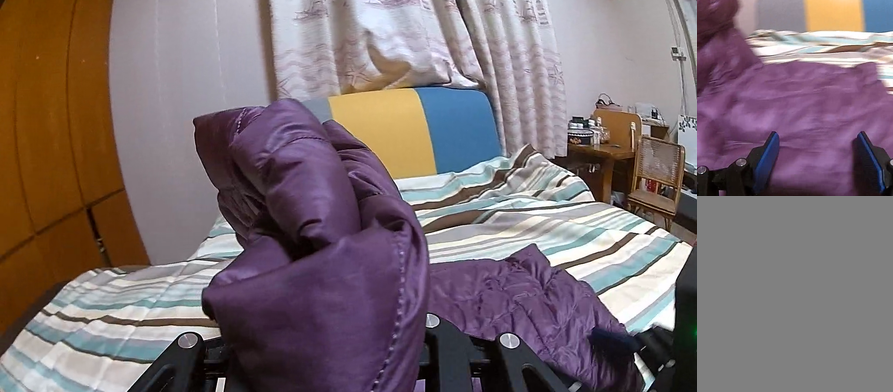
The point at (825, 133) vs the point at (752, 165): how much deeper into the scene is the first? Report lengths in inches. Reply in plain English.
About 2.0 in.

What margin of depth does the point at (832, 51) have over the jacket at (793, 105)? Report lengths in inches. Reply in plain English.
Roughly 11.3 in farther from the camera.

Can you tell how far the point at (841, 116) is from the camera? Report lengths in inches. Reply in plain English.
It's 5.6 in away.

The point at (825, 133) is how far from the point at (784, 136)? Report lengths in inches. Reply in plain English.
They're about 1.5 in apart.

